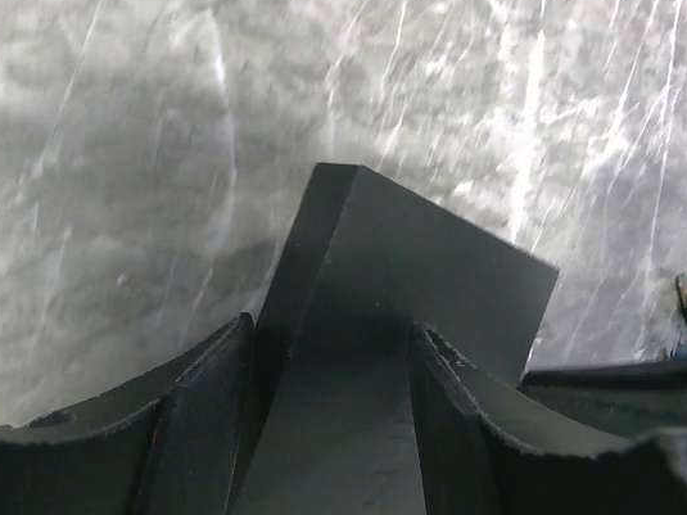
The distance between the lens and point (41,204) is 12cm.
The estimated depth of point (523,362) from the camera is 18cm.
By my estimate, point (184,165) is 14cm from the camera.
Of the pair the table at (96,153) and the switch at (391,270), the one farther out is the switch.
